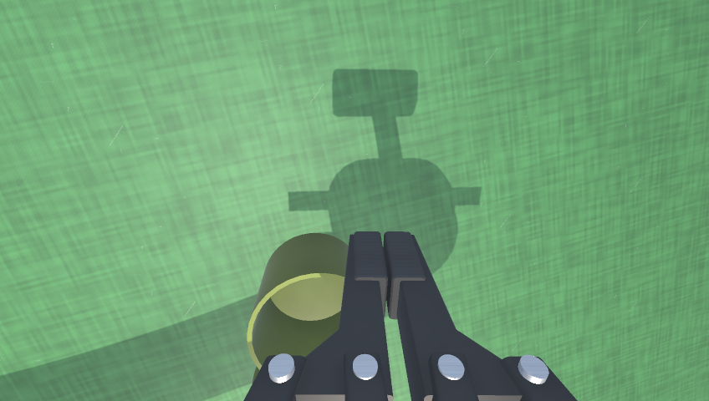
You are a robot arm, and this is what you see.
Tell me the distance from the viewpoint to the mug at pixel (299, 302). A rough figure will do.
27 cm.
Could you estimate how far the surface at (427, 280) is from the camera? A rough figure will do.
8 cm.
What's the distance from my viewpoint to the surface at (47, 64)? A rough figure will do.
20 cm.
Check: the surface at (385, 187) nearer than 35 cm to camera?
Yes.
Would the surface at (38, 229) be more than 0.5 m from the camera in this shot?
No.
